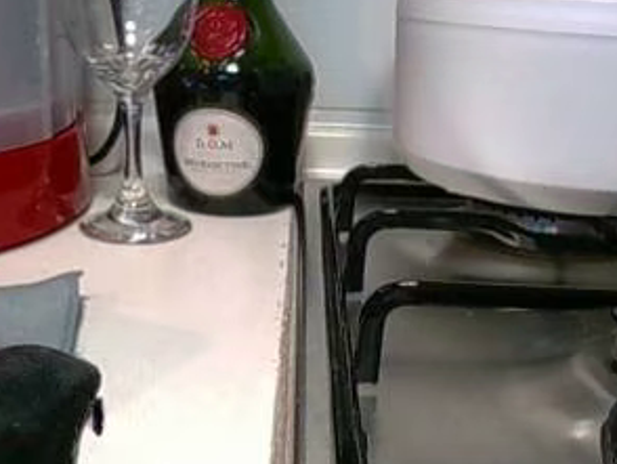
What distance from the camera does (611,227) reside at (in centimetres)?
39.3

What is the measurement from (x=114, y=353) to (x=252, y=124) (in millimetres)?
218

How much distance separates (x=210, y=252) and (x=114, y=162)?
147 mm

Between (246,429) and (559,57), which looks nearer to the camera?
(246,429)

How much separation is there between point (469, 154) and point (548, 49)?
0.195 ft

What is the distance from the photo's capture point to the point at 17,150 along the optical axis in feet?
1.492

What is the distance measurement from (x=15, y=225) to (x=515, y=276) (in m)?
0.268

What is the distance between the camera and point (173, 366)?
0.333m

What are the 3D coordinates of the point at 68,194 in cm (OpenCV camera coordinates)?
(-14.3, -2.1, 50.4)

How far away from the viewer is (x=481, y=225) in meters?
0.407

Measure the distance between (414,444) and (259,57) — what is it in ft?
1.017

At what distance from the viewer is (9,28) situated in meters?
0.440

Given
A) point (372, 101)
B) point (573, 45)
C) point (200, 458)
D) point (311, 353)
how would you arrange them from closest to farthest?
point (200, 458)
point (311, 353)
point (573, 45)
point (372, 101)

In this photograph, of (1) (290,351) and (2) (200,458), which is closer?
(2) (200,458)

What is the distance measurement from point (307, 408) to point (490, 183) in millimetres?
171

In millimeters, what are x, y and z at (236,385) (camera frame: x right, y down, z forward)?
(-28, 59, 319)

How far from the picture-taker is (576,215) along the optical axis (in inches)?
16.96

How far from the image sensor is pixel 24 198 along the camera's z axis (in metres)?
0.464

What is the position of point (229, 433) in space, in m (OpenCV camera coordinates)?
(-0.027, 0.069, 0.284)

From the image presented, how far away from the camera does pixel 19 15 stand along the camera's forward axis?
444 mm

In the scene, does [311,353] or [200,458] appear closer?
[200,458]

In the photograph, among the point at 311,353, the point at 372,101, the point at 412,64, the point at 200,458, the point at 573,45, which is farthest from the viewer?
the point at 372,101

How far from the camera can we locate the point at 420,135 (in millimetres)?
437
